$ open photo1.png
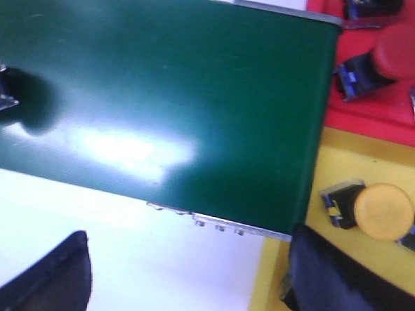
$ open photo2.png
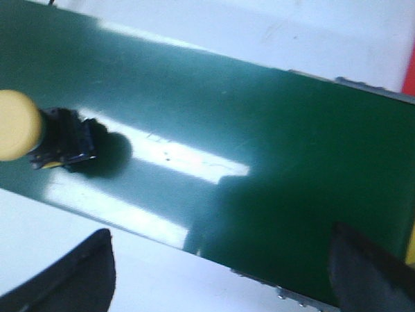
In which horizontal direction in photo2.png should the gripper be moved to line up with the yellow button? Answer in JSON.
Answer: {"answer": "left"}
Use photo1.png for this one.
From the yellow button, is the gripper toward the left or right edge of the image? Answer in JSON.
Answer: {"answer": "left"}
